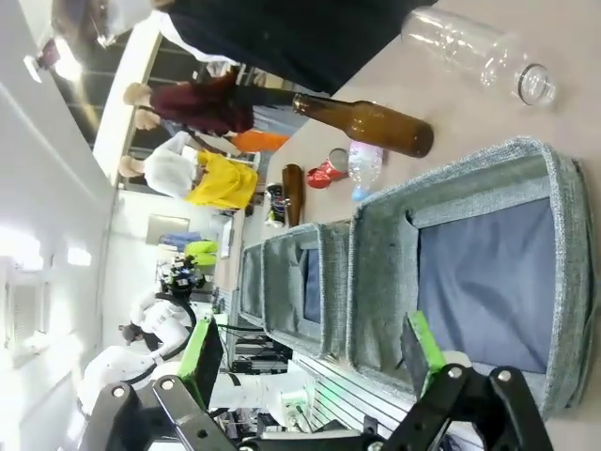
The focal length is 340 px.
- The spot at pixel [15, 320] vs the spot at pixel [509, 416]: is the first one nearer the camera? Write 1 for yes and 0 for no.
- 0
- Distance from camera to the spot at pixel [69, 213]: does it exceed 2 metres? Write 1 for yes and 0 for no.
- 1
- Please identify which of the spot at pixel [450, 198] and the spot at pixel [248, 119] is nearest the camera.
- the spot at pixel [450, 198]
